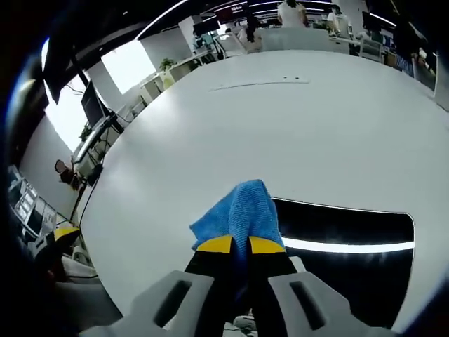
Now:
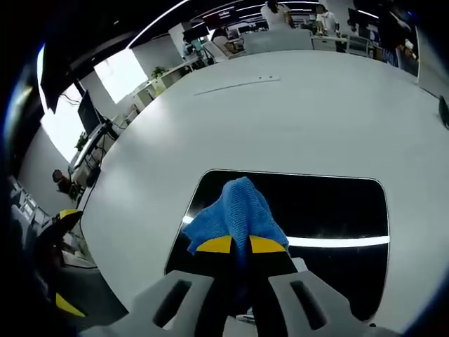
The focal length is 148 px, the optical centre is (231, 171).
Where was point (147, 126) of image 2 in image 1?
[154, 122]
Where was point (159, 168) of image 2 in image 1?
[168, 177]
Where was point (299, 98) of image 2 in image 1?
[327, 107]
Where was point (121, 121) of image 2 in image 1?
[127, 112]
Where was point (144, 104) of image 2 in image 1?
[151, 96]
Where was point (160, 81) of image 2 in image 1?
[168, 74]
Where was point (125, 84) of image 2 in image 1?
[132, 75]
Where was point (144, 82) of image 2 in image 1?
[152, 74]
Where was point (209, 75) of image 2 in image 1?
[220, 71]
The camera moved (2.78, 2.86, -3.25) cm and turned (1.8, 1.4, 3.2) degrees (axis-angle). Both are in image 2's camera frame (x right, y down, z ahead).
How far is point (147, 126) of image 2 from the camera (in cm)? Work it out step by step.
Same point in image 1: (154, 122)
Lens distortion: too large to triangulate
Depth: about 46.1 cm
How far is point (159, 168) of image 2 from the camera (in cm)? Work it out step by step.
Same point in image 1: (168, 177)
Lens distortion: too large to triangulate
Depth: about 26.2 cm
